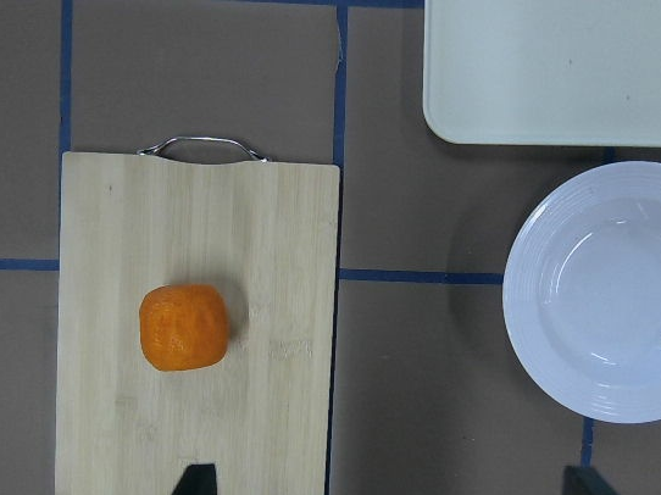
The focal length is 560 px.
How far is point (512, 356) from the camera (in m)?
0.518
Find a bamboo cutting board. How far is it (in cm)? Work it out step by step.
Pixel: (245, 228)
Opposite edges: (59, 338), (331, 350)
Size in pixels = sqrt((331 - 59)^2 + (350 - 338)^2) = 272 px
Physical size ≈ 24.6 cm
Distance from the camera = focal length * physical size / size in pixels = 560 * 24.6 / 272 = 50.6 cm
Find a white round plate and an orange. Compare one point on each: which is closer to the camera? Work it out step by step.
White round plate: pixel (611, 274), depth ≈ 50.7 cm
Orange: pixel (183, 317), depth ≈ 44.9 cm
Comparison: 44.9 < 50.7
Answer: orange
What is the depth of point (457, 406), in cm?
52.0
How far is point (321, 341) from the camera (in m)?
0.511
